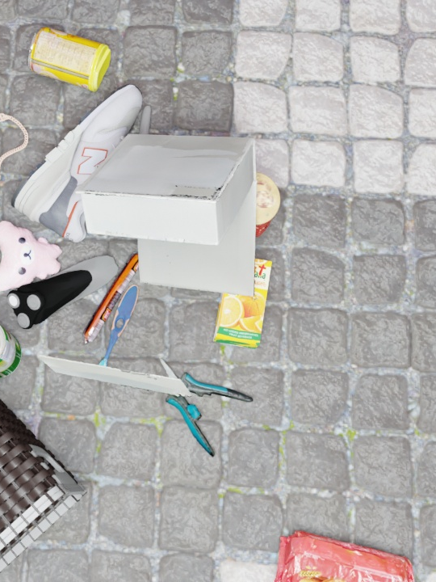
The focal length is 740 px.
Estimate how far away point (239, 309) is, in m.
0.984
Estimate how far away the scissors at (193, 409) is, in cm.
99.1
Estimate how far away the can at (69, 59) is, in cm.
107.3
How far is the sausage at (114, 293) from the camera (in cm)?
102.4
